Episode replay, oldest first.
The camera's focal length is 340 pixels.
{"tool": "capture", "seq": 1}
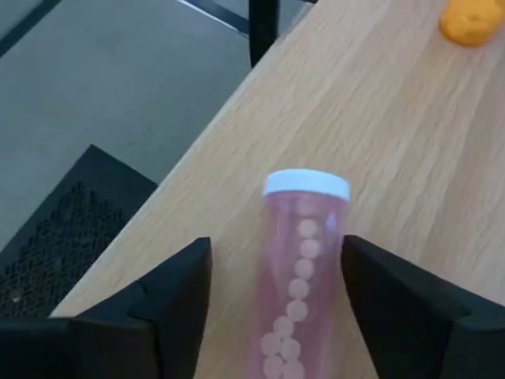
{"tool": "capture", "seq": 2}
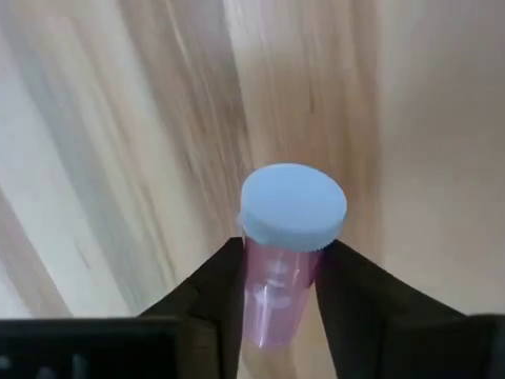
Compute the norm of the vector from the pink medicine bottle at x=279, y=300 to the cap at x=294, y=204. 1.3 inches
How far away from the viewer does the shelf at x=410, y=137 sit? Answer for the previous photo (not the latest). 4.9 inches
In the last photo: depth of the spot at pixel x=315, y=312 5.8 inches
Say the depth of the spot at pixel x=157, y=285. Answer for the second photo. 6.4 inches
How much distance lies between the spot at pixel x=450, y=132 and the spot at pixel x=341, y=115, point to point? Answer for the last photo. 1.3 inches
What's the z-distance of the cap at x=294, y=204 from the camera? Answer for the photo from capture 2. 3.5 inches
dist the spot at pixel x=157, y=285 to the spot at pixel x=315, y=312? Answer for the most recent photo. 3.0 inches
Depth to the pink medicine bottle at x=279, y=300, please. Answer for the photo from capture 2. 4.1 inches
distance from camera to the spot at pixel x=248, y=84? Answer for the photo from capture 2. 4.3 inches
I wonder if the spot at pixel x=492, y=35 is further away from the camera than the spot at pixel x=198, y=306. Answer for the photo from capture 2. yes
